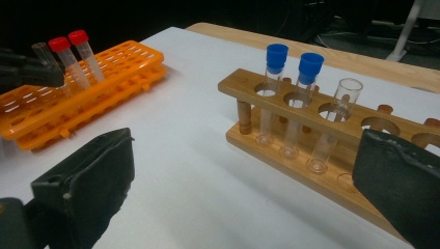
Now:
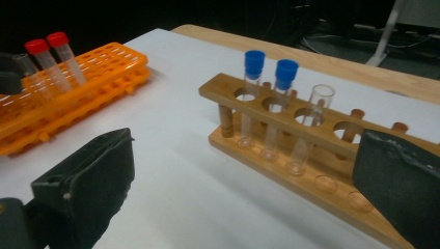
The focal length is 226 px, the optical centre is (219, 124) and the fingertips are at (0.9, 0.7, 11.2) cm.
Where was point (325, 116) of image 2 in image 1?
[351, 112]
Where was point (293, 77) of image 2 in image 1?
[318, 70]
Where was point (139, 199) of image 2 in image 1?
[157, 195]
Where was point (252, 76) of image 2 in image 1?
[274, 70]
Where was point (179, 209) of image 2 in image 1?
[196, 205]
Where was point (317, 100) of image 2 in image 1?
[342, 95]
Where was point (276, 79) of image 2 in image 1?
[299, 73]
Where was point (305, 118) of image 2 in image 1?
[329, 114]
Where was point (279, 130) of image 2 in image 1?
[300, 127]
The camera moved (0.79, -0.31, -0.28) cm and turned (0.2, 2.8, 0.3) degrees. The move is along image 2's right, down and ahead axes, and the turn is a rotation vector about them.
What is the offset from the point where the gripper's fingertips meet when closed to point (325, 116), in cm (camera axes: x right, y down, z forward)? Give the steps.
Match in image 1: (351, 112)
Lens distortion: small
With the camera's turn undone = (351, 112) rotated by (-0.2, -2.8, -0.3) degrees = (337, 112)
Disparity in x = 337 - 325 = 12 px
Pixels from centre = 337 - 219 = 118 px
Depth = (focal length × move right - pixels from centre × move ahead) / disparity = (226 × 0.79 - 118 × (-0.28)) / 12 = (178.54 - (-33.04)) / 12 = 211.58 / 12 = 17.6 cm
Right of the camera = (x - centre x) × depth / focal length = (325 - 219) × 17.6 / 226 = 8.3 cm
Down from the camera = (y - centre y) × depth / focal length = (116 - 124) × 17.6 / 226 = -0.6 cm
From the fingertips = (right, down, depth) - fingertips = (8.3, -0.6, 17.6) - (0.9, 0.7, 11.2) = (7.4, -1.3, 6.4) cm
Between the fingers? no
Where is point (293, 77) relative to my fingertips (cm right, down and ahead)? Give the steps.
Match in image 1: (318, 70)
Lens distortion: small, but the point shifts too little to triangulate reliably
Depth by eye ≈ 16.9 cm
Right of the camera = (x - centre x) × depth / focal length = (293 - 219) × 16.9 / 226 = 5.5 cm
Down from the camera = (y - centre y) × depth / focal length = (77 - 124) × 16.9 / 226 = -3.5 cm
From the fingertips = (right, down, depth) - fingertips = (5.5, -3.5, 16.9) - (0.9, 0.7, 11.2) = (4.6, -4.2, 5.7) cm
Between the fingers? no
